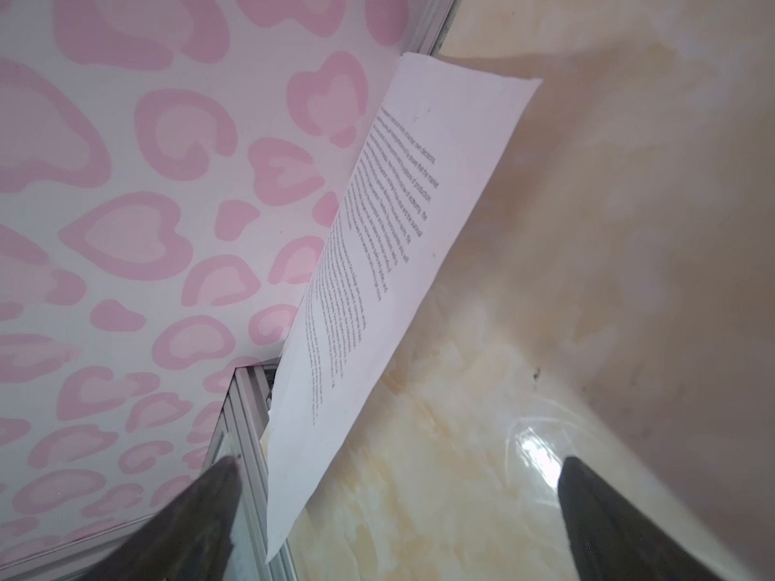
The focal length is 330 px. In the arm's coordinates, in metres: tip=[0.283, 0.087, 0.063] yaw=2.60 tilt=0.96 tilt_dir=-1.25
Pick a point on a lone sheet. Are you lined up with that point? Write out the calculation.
Lone sheet: at (385, 252)
Where the gripper would land if lowered vertically: (499, 430)
Error right in the image ≈ -0.059 m
Error up in the image ≈ 0.077 m
Image right, in the arm's axes = (cos(yaw), sin(yaw)) = (cos(2.60), sin(2.60)) = (-0.857, 0.516)
Image up, in the arm's axes = (-sin(yaw), cos(yaw)) = (-0.516, -0.857)
Move = error right * image right + error up * image up = -0.059 * (-0.857, 0.516) + 0.077 * (-0.516, -0.857) = (0.011, -0.096) m
Target = tip + move = (0.283, 0.087) + (0.011, -0.096) = (0.294, -0.009) m
Distance to move = sqrt(0.011^2 + (-0.096)^2) = 0.097 m
Lined up (within 0.02 m)? 0.097 >= 0.02, so no
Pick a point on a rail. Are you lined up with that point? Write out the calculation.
Rail: at (249, 402)
Where the gripper would land if lowered vertically: (499, 430)
Error right in the image ≈ -0.294 m
Error up in the image ≈ -0.036 m (measured parallel to the ground, though from here the point appears above the landing spot)
Image right, in the arm's axes = (cos(yaw), sin(yaw)) = (cos(2.60), sin(2.60)) = (-0.857, 0.516)
Image up, in the arm's axes = (-sin(yaw), cos(yaw)) = (-0.516, -0.857)
Move = error right * image right + error up * image up = -0.294 * (-0.857, 0.516) + (-0.036) * (-0.516, -0.857) = (0.271, -0.121) m
Target = tip + move = (0.283, 0.087) + (0.271, -0.121) = (0.554, -0.034) m
Distance to move = sqrt(0.271^2 + (-0.121)^2) = 0.297 m
Lined up (within 0.02 m)? 0.297 >= 0.02, so no
